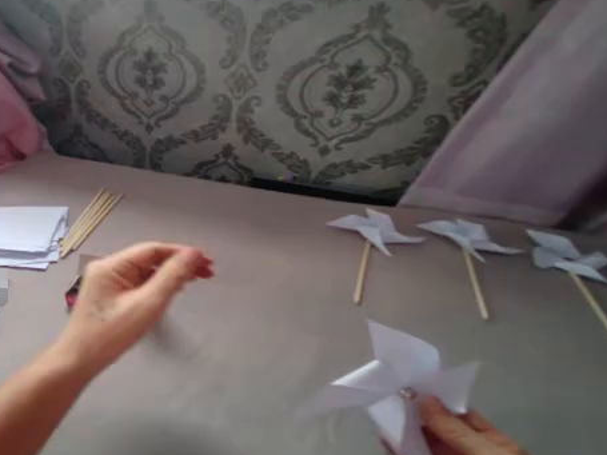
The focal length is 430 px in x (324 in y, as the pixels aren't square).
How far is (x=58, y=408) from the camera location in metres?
0.23

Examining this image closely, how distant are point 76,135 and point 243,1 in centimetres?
49.0

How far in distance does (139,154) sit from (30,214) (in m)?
0.41

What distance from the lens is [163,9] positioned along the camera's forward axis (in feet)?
2.17

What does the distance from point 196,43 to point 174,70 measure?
0.238ft

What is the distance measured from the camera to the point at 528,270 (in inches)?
26.37

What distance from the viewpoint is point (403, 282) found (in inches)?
23.26

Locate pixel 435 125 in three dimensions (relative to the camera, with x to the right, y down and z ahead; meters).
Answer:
(0.194, -0.222, 0.811)

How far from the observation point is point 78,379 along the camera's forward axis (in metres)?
0.23

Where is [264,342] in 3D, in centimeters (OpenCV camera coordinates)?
(-4.2, 15.3, 44.9)

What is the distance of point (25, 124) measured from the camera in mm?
679

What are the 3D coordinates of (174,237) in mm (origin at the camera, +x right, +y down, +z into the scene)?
(-172, 20, 567)

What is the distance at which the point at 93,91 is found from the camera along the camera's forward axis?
30.42 inches

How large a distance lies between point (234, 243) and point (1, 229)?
12.64 inches

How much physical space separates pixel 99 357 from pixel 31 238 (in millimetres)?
343

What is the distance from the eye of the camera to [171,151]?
875 mm

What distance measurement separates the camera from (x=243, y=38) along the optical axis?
2.278ft

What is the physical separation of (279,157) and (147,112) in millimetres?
290
